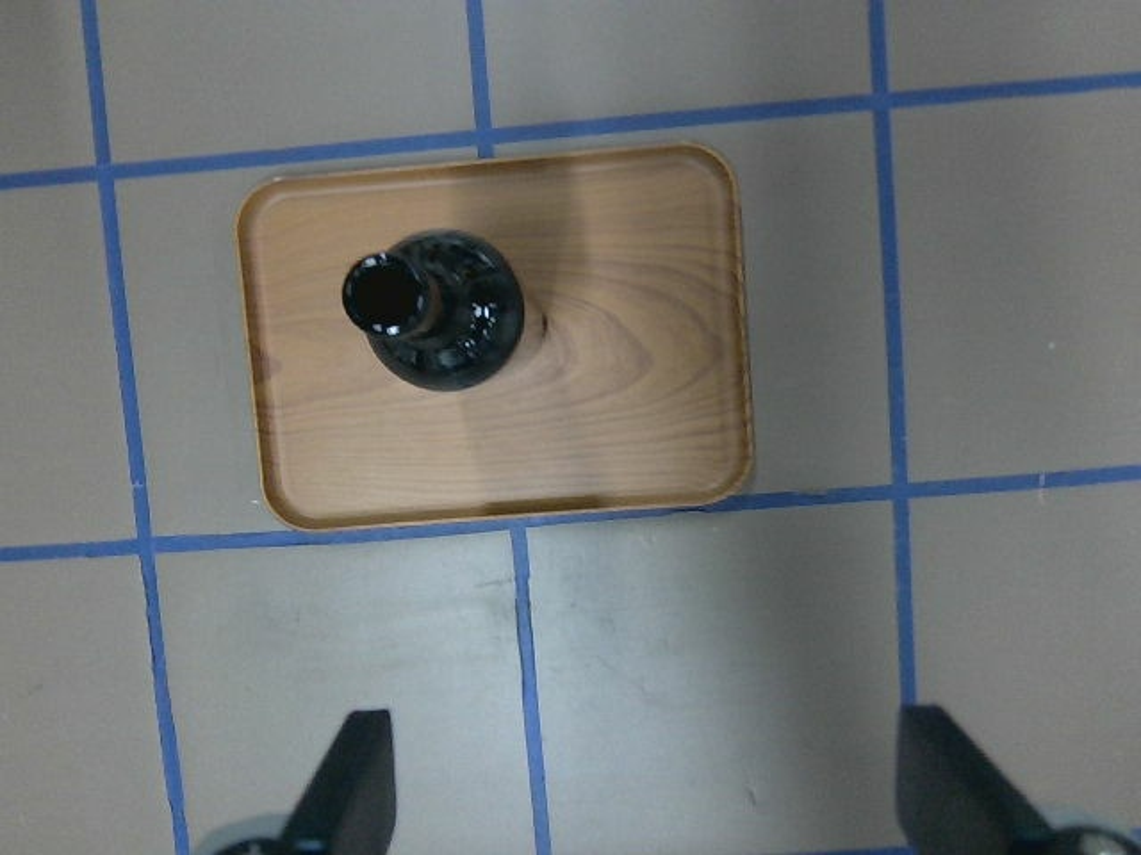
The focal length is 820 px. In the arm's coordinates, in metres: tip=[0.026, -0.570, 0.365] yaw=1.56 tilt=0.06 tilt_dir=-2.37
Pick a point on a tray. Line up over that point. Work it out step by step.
Tray: pixel (628, 410)
Where the gripper would land: (618, 483)
Gap right in the image ≈ 0.007 m
Gap up in the image ≈ 0.046 m
Image right, in the arm's axes = (cos(yaw), sin(yaw)) = (cos(1.56), sin(1.56)) = (0.011, 1.000)
Image up, in the arm's axes = (-sin(yaw), cos(yaw)) = (-1.000, 0.011)
Move = gap right · image right + gap up · image up = 0.007 · (0.011, 1.000) + 0.046 · (-1.000, 0.011) = (-0.046, 0.008) m
New position = tip + move = (0.026, -0.570) + (-0.046, 0.008) = (-0.020, -0.562) m
Distance to move = √((-0.046)² + 0.008²) = 0.047 m
Lined up to begin with (within 0.02 m)? 0.047 ≥ 0.02, so no
